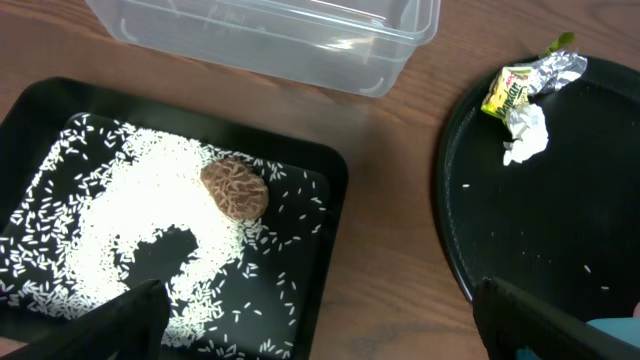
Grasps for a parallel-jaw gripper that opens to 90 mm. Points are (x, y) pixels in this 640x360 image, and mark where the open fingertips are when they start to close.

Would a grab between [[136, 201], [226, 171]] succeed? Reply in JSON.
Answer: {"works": false, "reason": "finger_hits_object"}

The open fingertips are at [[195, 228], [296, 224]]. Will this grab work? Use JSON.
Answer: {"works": false, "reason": "slips"}

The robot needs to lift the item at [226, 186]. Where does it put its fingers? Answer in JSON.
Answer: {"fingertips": [[207, 215], [262, 168]]}

